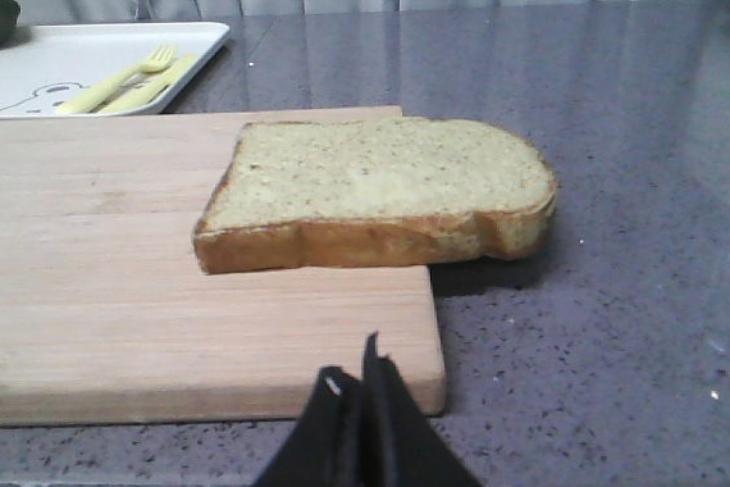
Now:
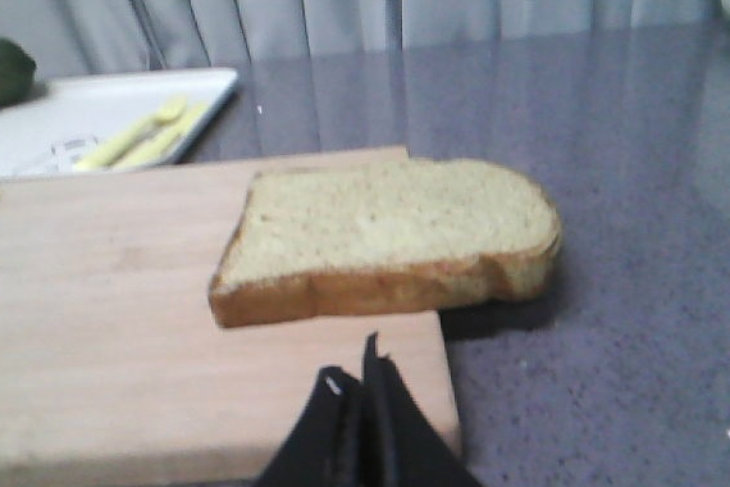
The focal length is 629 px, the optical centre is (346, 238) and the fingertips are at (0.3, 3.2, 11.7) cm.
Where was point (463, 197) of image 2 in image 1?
[459, 156]
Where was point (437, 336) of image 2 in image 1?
[426, 290]
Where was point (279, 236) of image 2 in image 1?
[268, 185]
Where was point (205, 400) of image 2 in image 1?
[186, 341]
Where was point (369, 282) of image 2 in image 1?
[360, 234]
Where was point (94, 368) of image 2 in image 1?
[71, 305]
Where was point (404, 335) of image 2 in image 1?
[393, 287]
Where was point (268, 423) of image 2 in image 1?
[249, 367]
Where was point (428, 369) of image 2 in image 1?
[416, 321]
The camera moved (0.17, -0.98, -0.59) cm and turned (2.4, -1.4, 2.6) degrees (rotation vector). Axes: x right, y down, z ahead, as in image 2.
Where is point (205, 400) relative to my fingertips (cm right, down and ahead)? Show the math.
Same point in image 1: (186, 341)
Lens distortion: small
Corrected for the turn = (186, 341) rotated by (-2.4, 1.4, -2.6) degrees = (206, 374)
Shift in y = 374 - 400 = -26 px
Pixels from centre = 374 - 238 = 136 px
Depth = (focal length * move down - pixels from centre * move ahead) / shift = (629 * (-0.98) - 136 * (-0.59)) / (-26) = (-616.42 - (-80.24)) / (-26) = -536.18 / (-26) = 20.6 cm
Right of the camera = (x - centre x) * depth / focal length = (205 - 346) * 20.6 / 629 = -4.6 cm
Down from the camera = (y - centre y) * depth / focal length = (400 - 238) * 20.6 / 629 = 5.3 cm
Offset = (right, down, depth) - fingertips = (-4.6, 5.3, 20.6) - (0.3, 3.2, 11.7) = (-4.9, 2.1, 8.9) cm
Between the fingers? no
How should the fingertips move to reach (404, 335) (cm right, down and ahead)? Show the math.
Same point in image 1: (393, 287)
Lens distortion: small
Corrected for the turn = (393, 287) rotated by (-2.4, 1.4, -2.6) degrees = (411, 311)
Shift in y = 311 - 335 = -24 px
Pixels from centre = 311 - 238 = 73 px
Depth = (focal length * move down - pixels from centre * move ahead) / shift = (629 * (-0.98) - 73 * (-0.59)) / (-24) = (-616.42 - (-43.07)) / (-24) = -573.35 / (-24) = 23.9 cm
Right of the camera = (x - centre x) * depth / focal length = (404 - 346) * 23.9 / 629 = 2.2 cm
Down from the camera = (y - centre y) * depth / focal length = (335 - 238) * 23.9 / 629 = 3.7 cm
Offset = (right, down, depth) - fingertips = (2.2, 3.7, 23.9) - (0.3, 3.2, 11.7) = (1.9, 0.5, 12.2) cm
Between the fingers? no
